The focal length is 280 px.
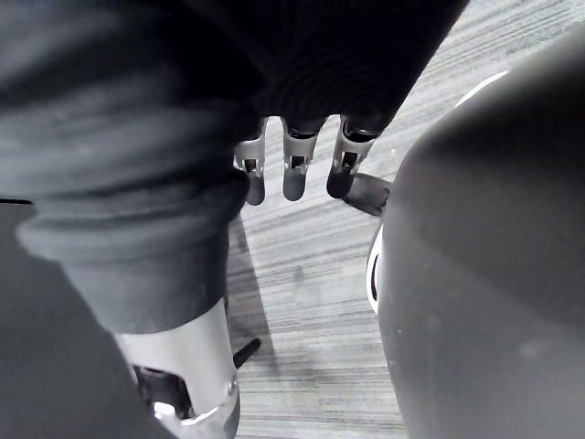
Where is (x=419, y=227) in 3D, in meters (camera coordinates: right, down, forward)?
(0.067, -0.002, 0.139)

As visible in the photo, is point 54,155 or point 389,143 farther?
point 389,143

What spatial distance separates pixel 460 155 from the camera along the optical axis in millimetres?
132

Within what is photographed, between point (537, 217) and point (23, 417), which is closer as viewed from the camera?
point (537, 217)

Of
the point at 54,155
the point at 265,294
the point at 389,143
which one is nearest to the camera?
the point at 54,155

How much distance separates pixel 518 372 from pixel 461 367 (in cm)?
2.0

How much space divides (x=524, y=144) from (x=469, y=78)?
1.566 feet

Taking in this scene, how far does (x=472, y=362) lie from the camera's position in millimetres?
96

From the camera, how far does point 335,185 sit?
0.17 m

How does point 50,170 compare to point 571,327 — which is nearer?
point 50,170

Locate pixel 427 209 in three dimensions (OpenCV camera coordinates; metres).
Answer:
(0.071, -0.011, 0.138)

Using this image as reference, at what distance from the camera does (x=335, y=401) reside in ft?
2.01

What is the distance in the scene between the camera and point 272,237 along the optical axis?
646 mm

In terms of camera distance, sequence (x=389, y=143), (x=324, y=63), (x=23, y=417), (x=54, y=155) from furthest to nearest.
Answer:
(x=389, y=143) > (x=23, y=417) > (x=324, y=63) > (x=54, y=155)

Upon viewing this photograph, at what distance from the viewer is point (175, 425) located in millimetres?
71

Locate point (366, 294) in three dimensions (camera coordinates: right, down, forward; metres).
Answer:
(0.168, 0.131, 0.565)

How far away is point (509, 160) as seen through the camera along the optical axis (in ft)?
0.35

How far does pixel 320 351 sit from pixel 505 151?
1.944ft

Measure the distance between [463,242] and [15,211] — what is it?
1.322 feet

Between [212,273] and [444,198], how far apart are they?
11.6cm

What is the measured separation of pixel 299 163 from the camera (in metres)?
0.17

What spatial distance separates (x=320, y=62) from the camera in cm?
6.5

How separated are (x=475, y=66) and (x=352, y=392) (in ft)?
2.19
